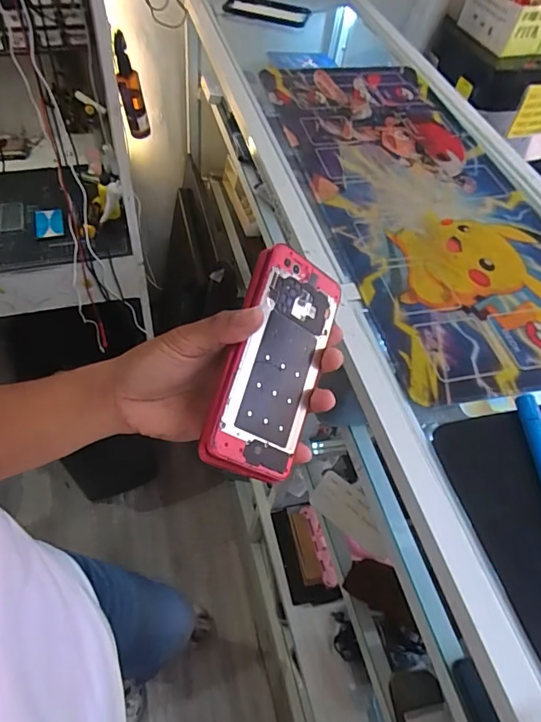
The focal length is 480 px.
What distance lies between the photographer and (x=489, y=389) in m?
0.497

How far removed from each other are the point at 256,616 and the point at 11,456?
1114 millimetres

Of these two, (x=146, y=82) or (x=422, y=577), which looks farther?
(x=146, y=82)

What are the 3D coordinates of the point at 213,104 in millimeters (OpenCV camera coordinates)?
(-136, -597, 1091)

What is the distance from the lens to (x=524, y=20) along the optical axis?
0.991 meters

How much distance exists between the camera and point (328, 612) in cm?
104.4

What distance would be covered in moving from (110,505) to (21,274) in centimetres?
80.0

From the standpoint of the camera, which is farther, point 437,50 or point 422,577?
point 437,50

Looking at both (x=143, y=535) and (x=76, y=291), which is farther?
(x=143, y=535)

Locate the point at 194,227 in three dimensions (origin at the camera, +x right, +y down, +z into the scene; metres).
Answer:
(-0.228, -0.391, 1.377)

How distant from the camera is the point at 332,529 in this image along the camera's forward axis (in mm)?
870

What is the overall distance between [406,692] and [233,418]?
65.6 centimetres

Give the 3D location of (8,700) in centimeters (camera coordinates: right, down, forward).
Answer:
(-12.7, 16.3, 22.3)

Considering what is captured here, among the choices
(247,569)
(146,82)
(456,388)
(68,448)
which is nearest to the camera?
(68,448)

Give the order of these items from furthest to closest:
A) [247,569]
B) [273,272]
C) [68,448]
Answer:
[247,569]
[68,448]
[273,272]

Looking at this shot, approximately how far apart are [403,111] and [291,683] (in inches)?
51.15

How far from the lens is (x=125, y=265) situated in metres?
0.944

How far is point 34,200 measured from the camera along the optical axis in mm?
973

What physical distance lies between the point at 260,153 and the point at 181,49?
1.784 feet

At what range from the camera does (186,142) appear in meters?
1.249

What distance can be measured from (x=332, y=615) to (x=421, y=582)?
21.53 inches

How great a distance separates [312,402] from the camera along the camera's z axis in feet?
1.138

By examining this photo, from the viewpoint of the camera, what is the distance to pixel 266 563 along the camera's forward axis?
4.446ft
